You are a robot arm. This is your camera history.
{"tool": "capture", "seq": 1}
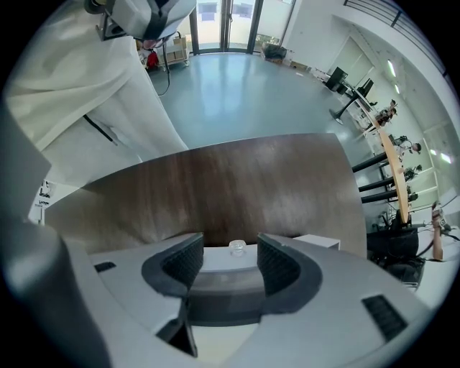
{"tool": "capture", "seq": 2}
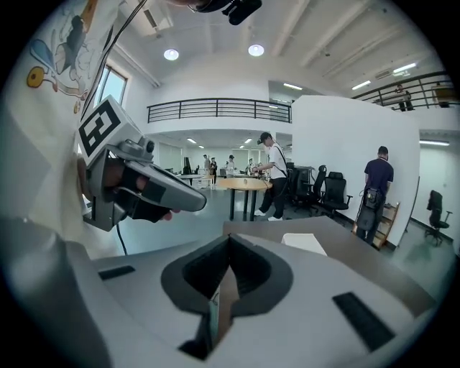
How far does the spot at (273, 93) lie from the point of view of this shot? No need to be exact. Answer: 3300 millimetres
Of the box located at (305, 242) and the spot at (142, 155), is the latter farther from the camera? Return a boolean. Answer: false
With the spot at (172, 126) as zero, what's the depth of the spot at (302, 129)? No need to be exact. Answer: -482 millimetres
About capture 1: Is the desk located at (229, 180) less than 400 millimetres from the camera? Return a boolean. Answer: true
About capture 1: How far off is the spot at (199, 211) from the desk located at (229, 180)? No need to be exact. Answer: 63 millimetres
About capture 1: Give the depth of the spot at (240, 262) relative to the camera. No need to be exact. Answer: 101 millimetres
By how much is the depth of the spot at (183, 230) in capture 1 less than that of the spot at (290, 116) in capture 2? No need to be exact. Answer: 3221 millimetres
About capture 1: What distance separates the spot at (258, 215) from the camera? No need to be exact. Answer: 146 millimetres
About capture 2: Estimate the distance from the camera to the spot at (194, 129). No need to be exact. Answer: 3333 millimetres
